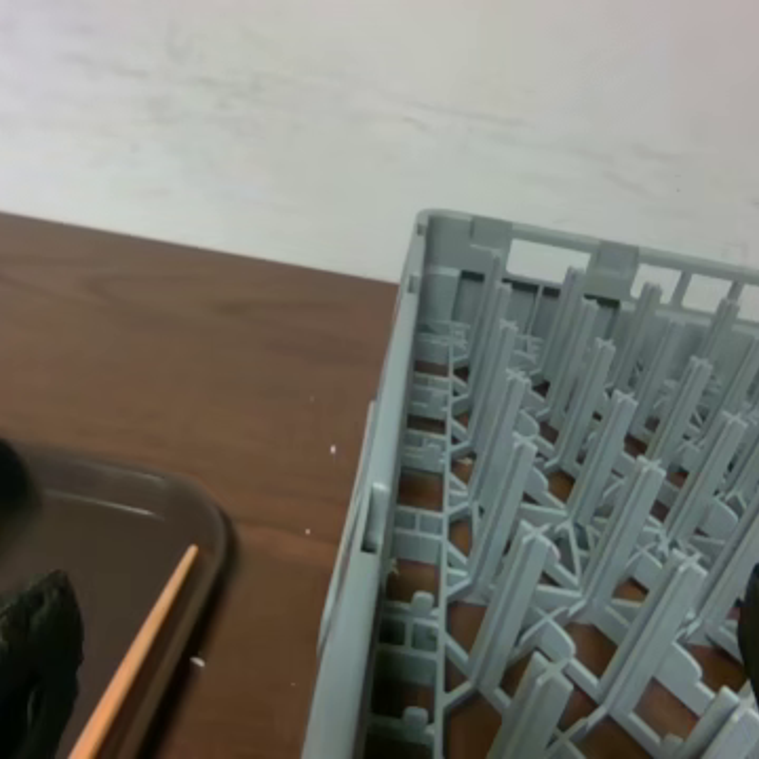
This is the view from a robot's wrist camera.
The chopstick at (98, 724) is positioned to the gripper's left.
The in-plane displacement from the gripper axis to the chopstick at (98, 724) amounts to 4.0 inches left and 5.3 inches down.
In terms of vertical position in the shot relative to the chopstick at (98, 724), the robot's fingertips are further up.
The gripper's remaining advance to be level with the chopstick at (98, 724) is 3.5 inches.
